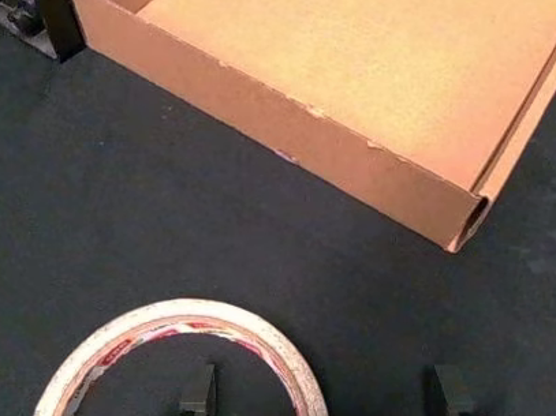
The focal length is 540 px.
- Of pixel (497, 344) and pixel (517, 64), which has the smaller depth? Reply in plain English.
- I'd say pixel (497, 344).
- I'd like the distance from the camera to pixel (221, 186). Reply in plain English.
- Its depth is about 225mm.
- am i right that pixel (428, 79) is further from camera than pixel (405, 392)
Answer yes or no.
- yes
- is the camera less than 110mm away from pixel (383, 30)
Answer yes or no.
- no
